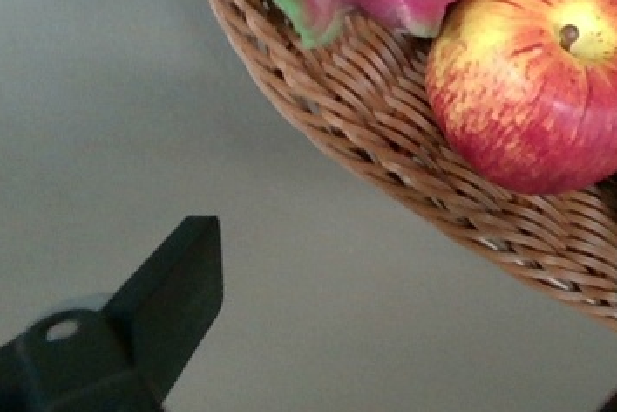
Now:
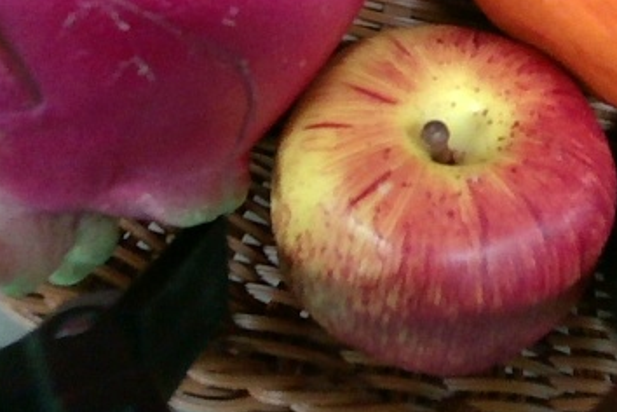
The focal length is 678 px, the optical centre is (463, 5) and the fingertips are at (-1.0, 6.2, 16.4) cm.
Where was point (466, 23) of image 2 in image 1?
out of view
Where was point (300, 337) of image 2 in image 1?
[411, 138]
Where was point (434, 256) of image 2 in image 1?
[556, 101]
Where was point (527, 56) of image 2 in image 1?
out of view
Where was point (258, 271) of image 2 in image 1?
[393, 90]
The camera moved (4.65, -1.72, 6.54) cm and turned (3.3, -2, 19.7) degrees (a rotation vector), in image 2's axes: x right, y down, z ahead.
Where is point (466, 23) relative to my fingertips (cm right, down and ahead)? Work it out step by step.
Same point in image 1: out of view, so can't triangulate
Depth by eye ≈ 18.2 cm
Right of the camera = (x - centre x) · depth / focal length = (466 - 463) · 18.2 / 678 = 0.1 cm
Down from the camera = (y - centre y) · depth / focal length = (23 - 5) · 18.2 / 678 = 0.5 cm
From the fingertips = (right, down, depth) - fingertips = (0.1, 0.5, 18.2) - (-1.0, 6.2, 16.4) = (1.1, -5.7, 1.8) cm
Between the fingers? no
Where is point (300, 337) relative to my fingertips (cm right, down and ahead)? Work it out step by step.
Same point in image 1: (411, 138)
Lens distortion: small
Without the rotation = (411, 138) rotated by (-3.3, 2, -19.7) degrees = (489, 184)
Disparity in x = 489 - 300 = 189 px
Pixels from centre = 489 - 463 = 26 px
Depth = (focal length · move right - pixels from centre · move ahead) / disparity = (678 · 4.65 - 26 · 6.54) / 189 = (3152.7 - 170.04) / 189 = 2982.66 / 189 = 15.8 cm
Right of the camera = (x - centre x) · depth / focal length = (300 - 463) · 15.8 / 678 = -3.8 cm
Down from the camera = (y - centre y) · depth / focal length = (337 - 5) · 15.8 / 678 = 7.7 cm
From the fingertips = (right, down, depth) - fingertips = (-3.8, 7.7, 15.8) - (-1.0, 6.2, 16.4) = (-2.8, 1.5, -0.6) cm
Between the fingers? maybe
